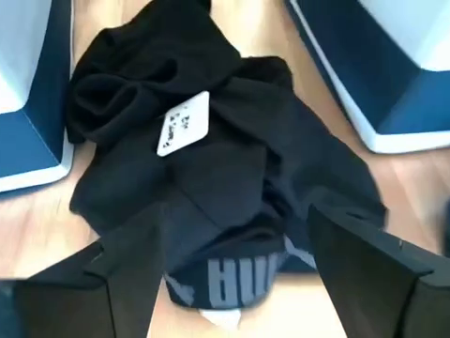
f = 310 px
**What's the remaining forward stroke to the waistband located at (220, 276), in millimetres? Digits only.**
46

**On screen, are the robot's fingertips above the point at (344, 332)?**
yes

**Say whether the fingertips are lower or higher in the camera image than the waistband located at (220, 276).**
higher

